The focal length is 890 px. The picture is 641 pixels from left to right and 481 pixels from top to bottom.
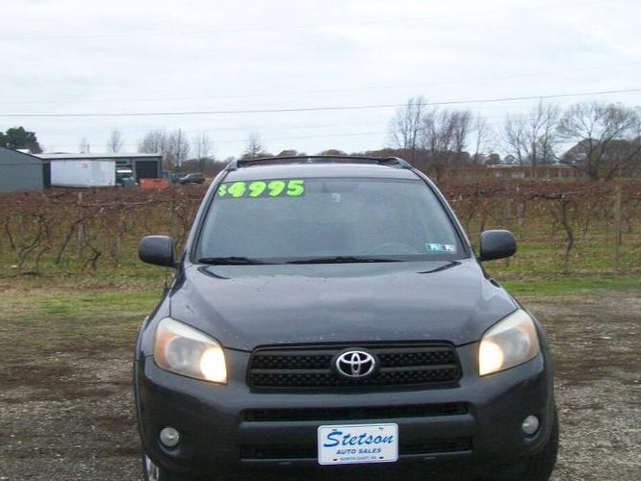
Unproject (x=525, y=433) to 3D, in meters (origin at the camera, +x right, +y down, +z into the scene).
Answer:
(0.84, 0.79, 3.61)

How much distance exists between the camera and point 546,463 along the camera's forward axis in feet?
12.9

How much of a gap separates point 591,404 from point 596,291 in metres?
7.69

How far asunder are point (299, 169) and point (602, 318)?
5.75 m

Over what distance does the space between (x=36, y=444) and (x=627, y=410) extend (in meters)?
3.74

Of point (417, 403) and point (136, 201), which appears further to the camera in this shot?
point (136, 201)

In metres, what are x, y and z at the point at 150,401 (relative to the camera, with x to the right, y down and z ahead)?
(-0.70, 0.67, 3.65)

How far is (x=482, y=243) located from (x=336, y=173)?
40.0 inches

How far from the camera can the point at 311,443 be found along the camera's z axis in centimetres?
339

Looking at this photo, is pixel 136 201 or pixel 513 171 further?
pixel 513 171

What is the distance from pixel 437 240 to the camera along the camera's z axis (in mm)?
4949

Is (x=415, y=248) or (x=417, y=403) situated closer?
(x=417, y=403)

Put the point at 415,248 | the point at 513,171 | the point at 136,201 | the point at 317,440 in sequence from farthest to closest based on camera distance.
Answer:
the point at 513,171
the point at 136,201
the point at 415,248
the point at 317,440

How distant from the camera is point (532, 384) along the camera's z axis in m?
3.66

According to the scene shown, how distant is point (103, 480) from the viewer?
446cm

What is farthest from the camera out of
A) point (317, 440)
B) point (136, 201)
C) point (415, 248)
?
point (136, 201)

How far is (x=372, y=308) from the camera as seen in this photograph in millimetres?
3744

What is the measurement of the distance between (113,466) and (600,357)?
4.65m

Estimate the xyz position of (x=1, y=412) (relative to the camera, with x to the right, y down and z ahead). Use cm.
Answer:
(-214, 115, 589)

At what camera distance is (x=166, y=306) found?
164 inches

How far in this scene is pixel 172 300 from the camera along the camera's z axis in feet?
13.8

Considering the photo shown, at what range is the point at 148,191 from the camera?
25.8 metres

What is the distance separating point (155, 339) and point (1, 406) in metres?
2.77
